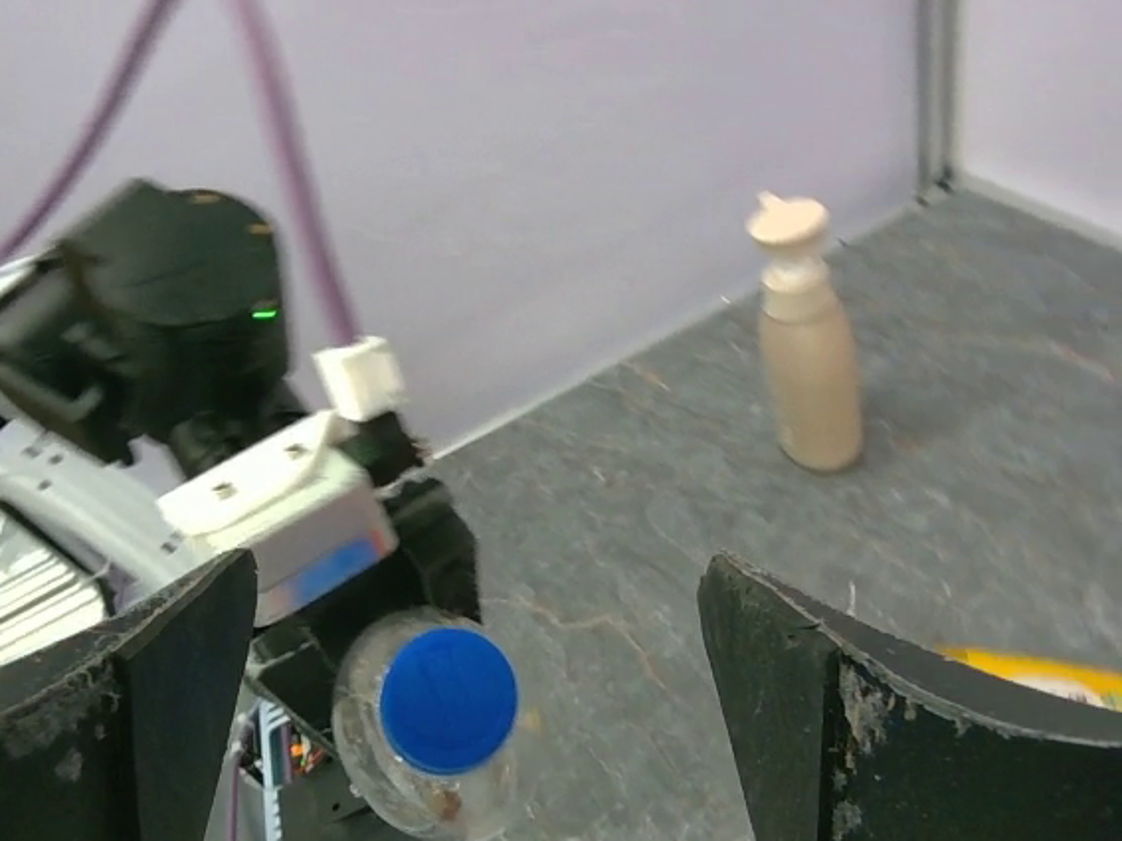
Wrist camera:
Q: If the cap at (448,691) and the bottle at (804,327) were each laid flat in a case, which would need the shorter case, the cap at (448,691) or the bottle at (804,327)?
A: the cap
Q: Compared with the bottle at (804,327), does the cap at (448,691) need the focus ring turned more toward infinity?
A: no
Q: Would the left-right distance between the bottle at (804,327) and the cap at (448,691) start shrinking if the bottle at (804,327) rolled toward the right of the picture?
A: no
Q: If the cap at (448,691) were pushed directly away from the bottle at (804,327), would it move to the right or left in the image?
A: left
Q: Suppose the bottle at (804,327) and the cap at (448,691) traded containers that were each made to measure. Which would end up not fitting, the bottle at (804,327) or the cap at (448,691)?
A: the bottle
